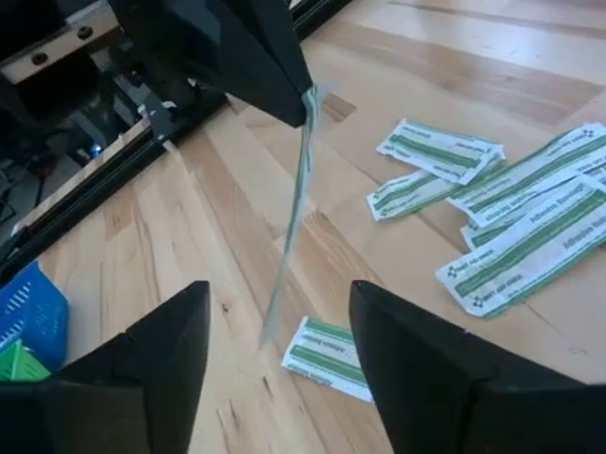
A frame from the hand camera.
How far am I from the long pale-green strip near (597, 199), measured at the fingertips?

184 millimetres

